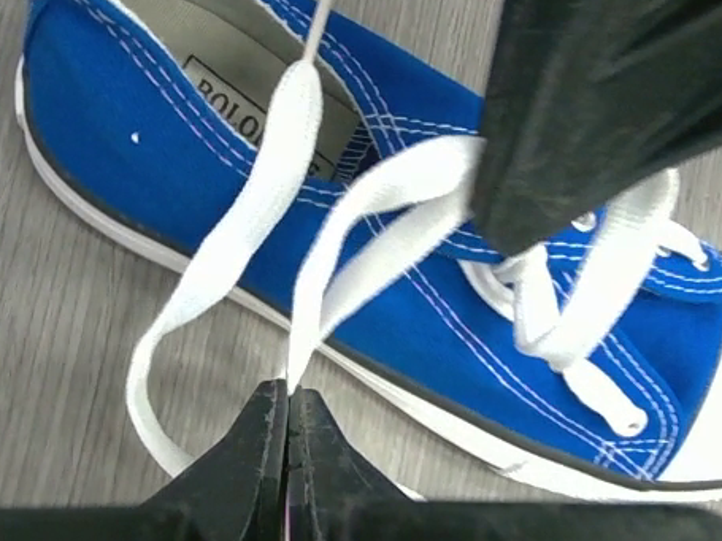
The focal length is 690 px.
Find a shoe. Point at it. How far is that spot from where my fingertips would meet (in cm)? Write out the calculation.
Where the fingertips would meet: pixel (282, 399), depth: about 14.9 cm
Shoe: pixel (645, 399), depth: about 18.5 cm
Ahead = object depth - fingertip depth = 18.5 - 14.9 = 3.6 cm
Right of the fingertips: about 9.8 cm
Down from the fingertips: about 0.5 cm
Distance = sqrt(ahead^2 + right^2 + down^2) = sqrt(3.6^2 + 9.8^2 + 0.5^2) = 10.5 cm
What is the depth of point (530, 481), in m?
0.21
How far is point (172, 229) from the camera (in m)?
0.16
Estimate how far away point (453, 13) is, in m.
0.22
